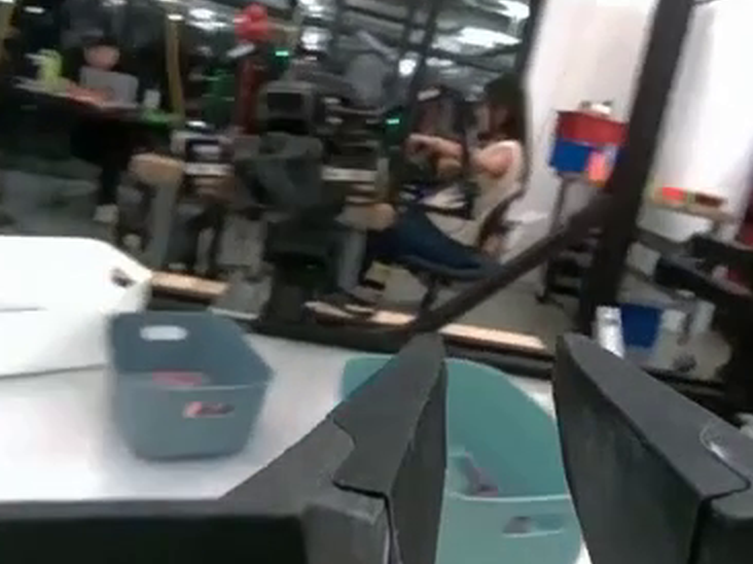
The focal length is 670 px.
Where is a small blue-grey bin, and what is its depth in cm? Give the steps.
Location: (196, 398)
Opposite edges: (113, 387), (269, 381)
Apparent size = √((269 - 113)² + (387 - 381)²) = 156 px
Physical size ≈ 10.8 cm
Depth = focal length · physical size / apparent size = 670 · 10.8 / 156 = 46.4 cm
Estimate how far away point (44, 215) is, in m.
3.25
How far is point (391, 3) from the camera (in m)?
4.11
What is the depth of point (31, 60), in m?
3.12
